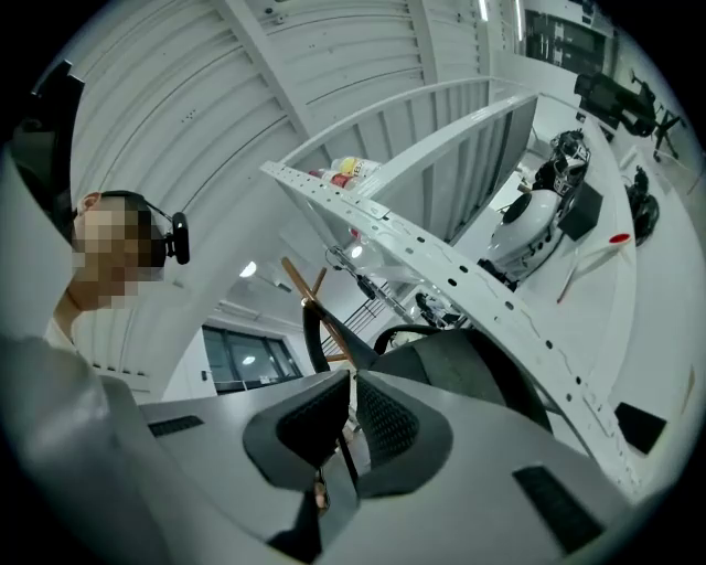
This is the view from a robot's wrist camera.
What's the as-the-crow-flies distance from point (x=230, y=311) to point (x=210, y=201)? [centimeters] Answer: 415.7 centimeters
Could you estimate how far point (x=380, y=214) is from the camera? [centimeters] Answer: 23.3 centimeters
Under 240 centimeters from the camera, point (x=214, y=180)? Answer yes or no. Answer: yes
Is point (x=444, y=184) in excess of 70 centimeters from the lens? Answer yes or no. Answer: no
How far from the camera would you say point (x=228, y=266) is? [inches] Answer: 54.3 inches
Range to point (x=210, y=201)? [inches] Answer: 42.7 inches
